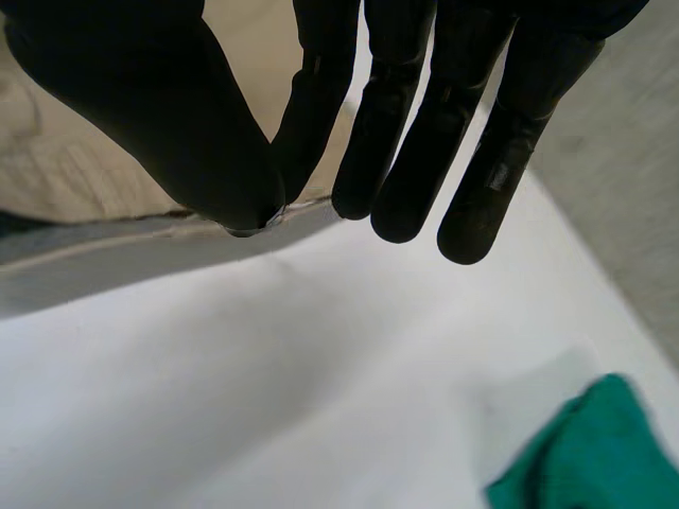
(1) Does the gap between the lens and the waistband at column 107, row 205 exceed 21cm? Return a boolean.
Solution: true
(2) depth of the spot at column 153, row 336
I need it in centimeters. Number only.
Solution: 24.4
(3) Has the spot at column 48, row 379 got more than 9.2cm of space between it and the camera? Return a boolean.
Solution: true
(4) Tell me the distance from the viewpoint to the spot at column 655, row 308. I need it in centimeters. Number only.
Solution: 57.8
